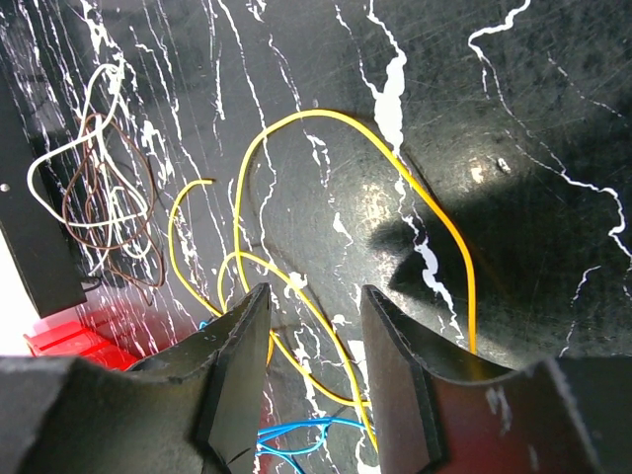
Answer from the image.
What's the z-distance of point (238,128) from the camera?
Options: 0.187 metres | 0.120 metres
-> 0.187 metres
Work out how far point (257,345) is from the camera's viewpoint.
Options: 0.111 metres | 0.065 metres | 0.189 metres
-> 0.111 metres
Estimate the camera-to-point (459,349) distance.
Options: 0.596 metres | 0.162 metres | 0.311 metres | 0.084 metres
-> 0.084 metres
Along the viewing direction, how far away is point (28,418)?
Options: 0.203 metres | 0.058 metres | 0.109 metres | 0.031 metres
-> 0.031 metres
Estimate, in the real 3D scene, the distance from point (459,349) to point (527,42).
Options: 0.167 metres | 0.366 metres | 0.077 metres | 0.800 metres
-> 0.077 metres
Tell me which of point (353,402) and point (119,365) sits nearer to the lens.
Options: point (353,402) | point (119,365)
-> point (353,402)
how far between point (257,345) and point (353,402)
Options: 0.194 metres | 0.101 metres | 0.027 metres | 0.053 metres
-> 0.101 metres
